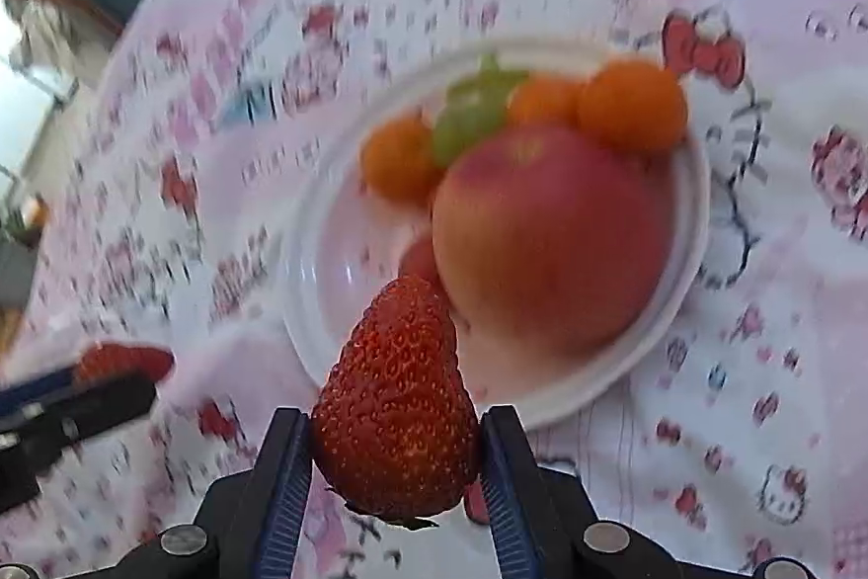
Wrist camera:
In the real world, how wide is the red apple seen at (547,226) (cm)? 8.3 centimeters.
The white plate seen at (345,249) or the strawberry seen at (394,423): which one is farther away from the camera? The white plate.
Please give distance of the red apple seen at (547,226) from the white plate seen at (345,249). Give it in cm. 14.4 centimeters.
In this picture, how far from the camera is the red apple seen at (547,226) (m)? 0.183 meters.
